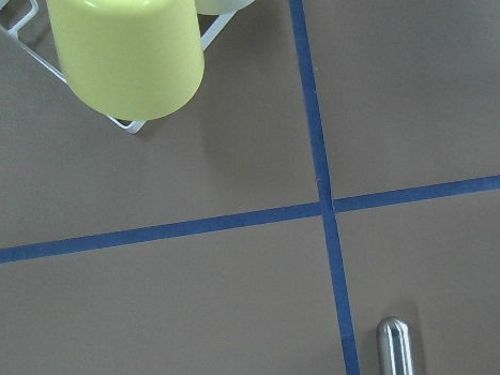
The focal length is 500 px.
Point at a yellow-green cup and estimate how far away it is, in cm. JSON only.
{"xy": [130, 53], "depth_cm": 23.0}
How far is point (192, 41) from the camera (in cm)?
25.0
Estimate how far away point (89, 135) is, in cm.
34.7
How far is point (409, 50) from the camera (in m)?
0.36
